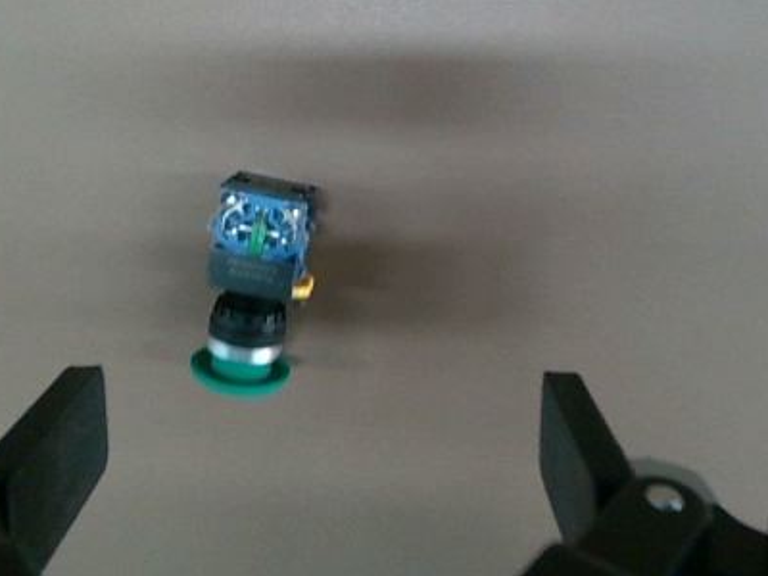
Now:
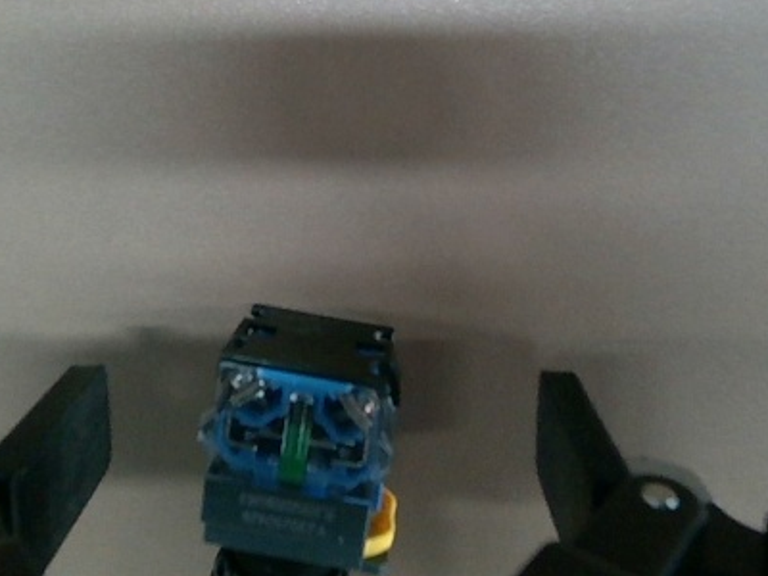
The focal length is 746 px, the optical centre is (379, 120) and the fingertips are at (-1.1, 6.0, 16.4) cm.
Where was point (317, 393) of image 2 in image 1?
[270, 206]
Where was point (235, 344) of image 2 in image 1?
[227, 182]
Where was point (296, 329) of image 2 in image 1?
[261, 181]
